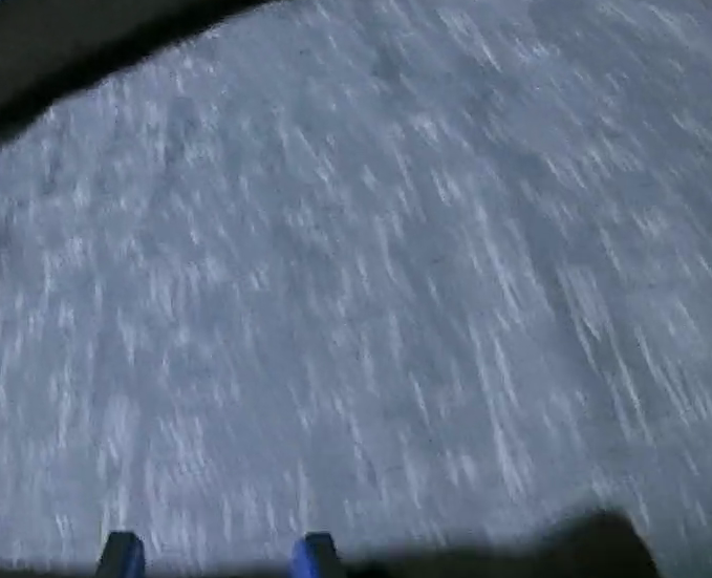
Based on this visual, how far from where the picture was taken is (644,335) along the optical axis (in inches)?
6.34

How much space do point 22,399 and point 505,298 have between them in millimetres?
158

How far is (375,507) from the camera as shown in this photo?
15.1 cm

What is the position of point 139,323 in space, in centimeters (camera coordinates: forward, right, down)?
(20.2, -7.0, 1.1)

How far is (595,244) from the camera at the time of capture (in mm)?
181

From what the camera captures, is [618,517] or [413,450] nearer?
[618,517]

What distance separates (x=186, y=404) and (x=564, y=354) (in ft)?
0.351

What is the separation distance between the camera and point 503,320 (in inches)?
6.83

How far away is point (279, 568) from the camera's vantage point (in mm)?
144

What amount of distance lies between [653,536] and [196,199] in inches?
7.22

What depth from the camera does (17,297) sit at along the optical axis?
222mm

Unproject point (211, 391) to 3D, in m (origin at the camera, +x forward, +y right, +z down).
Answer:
(0.181, -0.041, 0.029)

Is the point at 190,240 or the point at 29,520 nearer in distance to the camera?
the point at 29,520

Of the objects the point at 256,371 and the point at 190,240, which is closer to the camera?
the point at 256,371

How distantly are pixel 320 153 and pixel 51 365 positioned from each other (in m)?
0.120

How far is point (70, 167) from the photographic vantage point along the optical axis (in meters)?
0.259

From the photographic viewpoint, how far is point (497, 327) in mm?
173

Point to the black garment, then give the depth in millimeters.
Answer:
[52, 16], 308 millimeters
